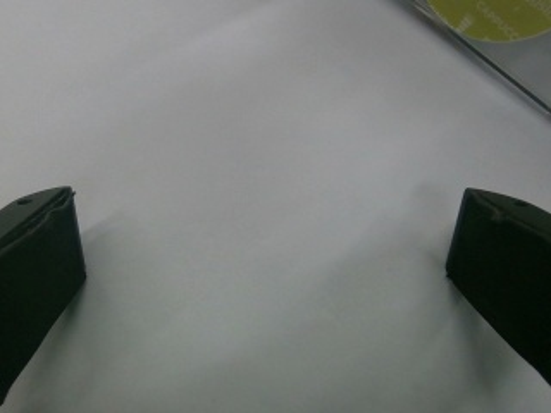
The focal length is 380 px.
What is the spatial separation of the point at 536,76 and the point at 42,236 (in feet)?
0.501

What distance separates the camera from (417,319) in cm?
9.6

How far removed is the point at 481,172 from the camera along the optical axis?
4.51 inches

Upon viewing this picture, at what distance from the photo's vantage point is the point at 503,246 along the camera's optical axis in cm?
7.7

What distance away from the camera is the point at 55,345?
77 mm

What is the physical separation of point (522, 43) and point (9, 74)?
0.565ft

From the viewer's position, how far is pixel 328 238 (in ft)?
0.335

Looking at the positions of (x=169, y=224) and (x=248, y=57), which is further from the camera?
(x=248, y=57)

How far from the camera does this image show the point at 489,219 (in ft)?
0.261

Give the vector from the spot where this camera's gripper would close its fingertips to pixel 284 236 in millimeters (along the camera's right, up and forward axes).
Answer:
(3, -6, -11)

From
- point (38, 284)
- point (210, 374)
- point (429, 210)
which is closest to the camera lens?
point (38, 284)

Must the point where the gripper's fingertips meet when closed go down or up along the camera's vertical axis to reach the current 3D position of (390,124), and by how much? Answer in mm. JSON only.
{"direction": "up", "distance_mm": 27}

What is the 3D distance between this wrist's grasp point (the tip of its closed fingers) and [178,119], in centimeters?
4.1

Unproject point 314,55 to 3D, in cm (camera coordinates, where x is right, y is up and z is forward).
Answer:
(1.3, 5.1, 12.7)

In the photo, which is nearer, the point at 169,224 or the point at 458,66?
the point at 169,224

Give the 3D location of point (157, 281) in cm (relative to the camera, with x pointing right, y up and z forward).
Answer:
(-3.0, -1.9, 9.3)

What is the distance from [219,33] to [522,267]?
0.363 ft

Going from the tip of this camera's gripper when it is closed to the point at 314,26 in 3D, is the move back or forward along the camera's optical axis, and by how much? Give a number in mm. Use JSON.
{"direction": "forward", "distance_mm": 20}

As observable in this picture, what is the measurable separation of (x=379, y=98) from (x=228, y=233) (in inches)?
2.57

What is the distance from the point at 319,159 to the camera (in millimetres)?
111

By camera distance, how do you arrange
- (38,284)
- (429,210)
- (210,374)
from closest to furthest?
(38,284) < (210,374) < (429,210)

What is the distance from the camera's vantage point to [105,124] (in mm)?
110

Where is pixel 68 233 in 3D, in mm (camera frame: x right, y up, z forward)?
(-44, -6, 75)

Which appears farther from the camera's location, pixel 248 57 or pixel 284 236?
pixel 248 57

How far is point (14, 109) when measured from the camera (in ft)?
0.358

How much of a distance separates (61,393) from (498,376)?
0.093 meters

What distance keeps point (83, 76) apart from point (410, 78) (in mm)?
107
